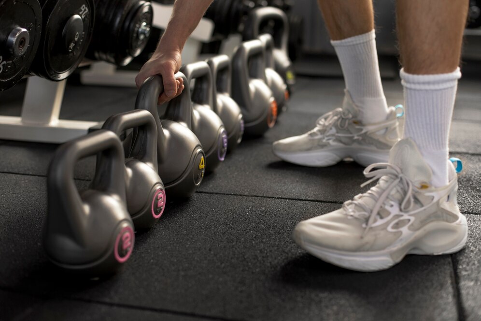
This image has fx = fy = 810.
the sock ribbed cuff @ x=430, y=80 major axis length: 10 centimetres
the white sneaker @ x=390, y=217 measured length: 27 centimetres
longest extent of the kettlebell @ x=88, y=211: 21 centimetres
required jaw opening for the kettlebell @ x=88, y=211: 12 centimetres
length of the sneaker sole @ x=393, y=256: 27 centimetres
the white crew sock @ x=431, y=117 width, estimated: 8 centimetres
